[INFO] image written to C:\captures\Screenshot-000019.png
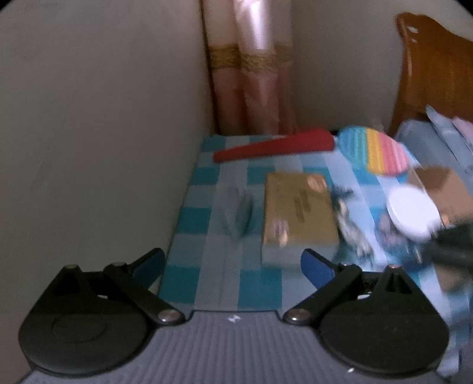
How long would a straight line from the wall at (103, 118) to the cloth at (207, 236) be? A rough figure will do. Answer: roughly 9 inches
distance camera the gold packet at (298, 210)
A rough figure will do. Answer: 11 inches from the camera.
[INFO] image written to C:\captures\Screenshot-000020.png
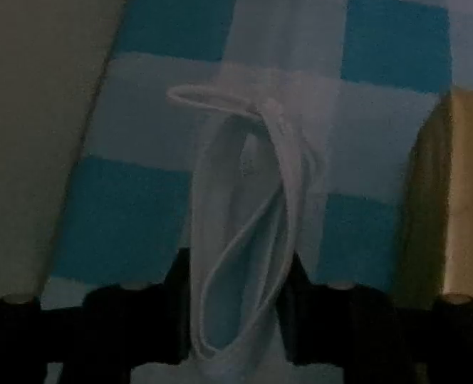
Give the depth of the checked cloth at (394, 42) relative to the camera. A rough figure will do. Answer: The camera is 10 inches from the checked cloth at (394, 42).
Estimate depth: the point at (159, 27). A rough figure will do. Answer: Its depth is about 10 inches.
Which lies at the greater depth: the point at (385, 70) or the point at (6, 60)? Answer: Looks like the point at (385, 70).
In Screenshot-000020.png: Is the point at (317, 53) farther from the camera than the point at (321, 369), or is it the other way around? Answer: It would be the point at (317, 53).
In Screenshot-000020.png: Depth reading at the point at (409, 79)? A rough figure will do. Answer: The depth is 9 inches.
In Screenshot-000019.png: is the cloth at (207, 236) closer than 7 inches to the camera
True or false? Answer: False
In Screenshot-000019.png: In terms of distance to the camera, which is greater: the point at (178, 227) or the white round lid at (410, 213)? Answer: I'd go with the point at (178, 227).
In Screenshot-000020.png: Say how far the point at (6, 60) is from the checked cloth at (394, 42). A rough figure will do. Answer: Around 7 inches.
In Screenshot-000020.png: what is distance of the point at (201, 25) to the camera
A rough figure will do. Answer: Looks like 10 inches.
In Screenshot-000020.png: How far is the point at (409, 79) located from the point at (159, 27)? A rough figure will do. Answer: About 5 inches, straight-line.
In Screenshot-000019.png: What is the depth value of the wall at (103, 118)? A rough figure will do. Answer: Approximately 6 inches.
